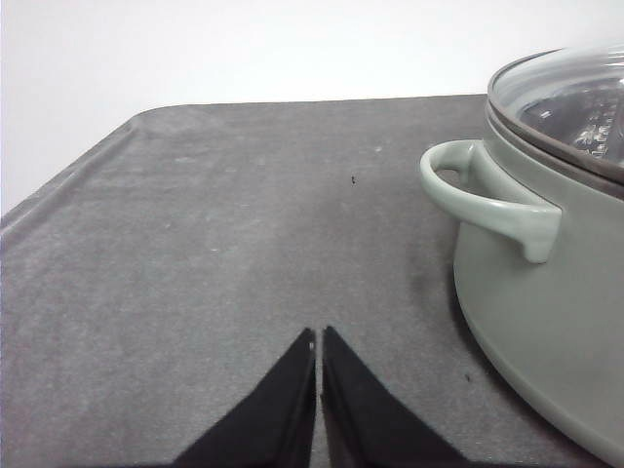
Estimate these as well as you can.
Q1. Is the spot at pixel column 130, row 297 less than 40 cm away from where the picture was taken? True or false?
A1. true

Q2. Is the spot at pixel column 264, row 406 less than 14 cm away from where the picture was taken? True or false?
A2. true

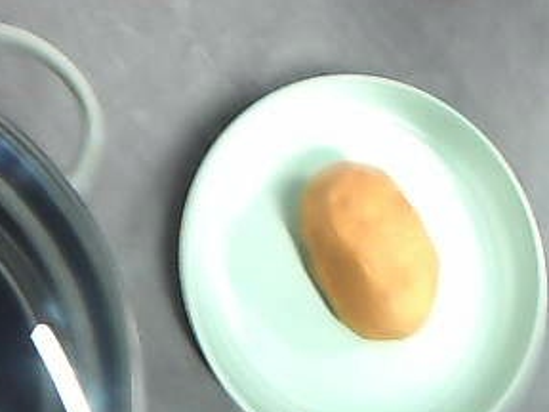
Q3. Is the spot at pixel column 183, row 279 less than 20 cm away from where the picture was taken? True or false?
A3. false

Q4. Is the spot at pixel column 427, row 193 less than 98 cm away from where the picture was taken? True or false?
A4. true

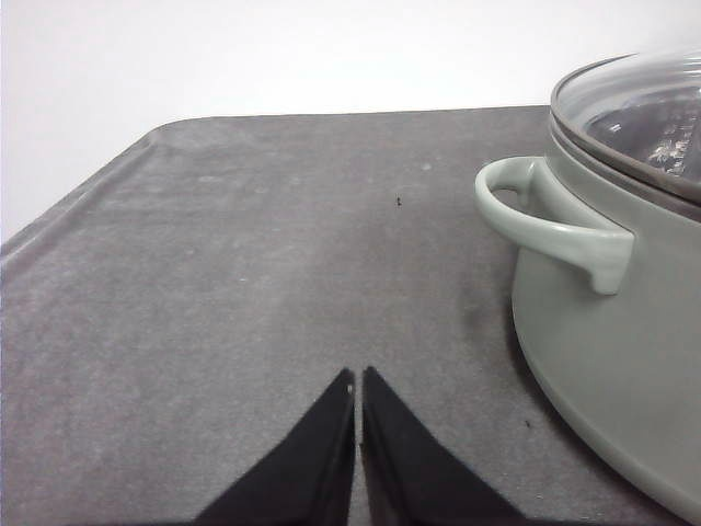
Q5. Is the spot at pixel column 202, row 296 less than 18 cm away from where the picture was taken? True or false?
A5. false

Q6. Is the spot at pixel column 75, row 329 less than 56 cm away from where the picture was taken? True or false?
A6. true

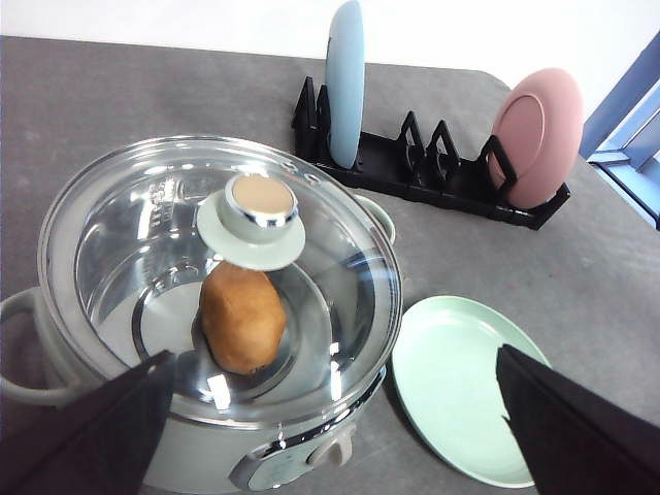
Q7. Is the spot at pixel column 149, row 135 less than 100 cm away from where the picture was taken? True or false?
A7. true

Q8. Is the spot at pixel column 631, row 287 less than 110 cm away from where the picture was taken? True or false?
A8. true

